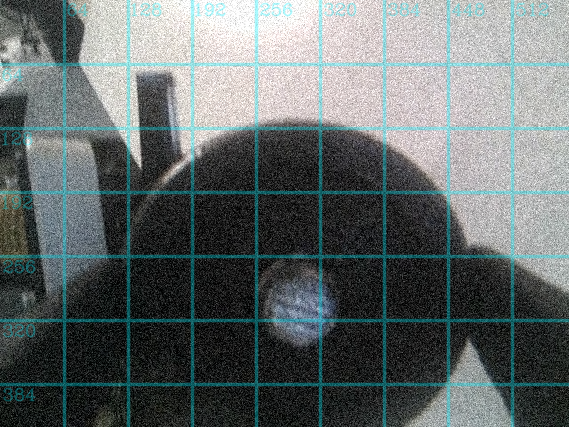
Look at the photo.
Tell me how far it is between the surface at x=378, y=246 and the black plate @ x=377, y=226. 0.4cm
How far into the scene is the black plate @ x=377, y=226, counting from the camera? 9.8cm
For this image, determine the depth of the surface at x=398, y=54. 35.3cm
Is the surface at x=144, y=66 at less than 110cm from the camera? yes
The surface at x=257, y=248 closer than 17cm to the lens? yes
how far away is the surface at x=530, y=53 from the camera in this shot 27.8cm
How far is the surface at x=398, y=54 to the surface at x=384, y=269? 29.4cm
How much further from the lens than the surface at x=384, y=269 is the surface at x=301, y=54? 34.5cm
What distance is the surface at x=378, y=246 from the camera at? 9.9cm
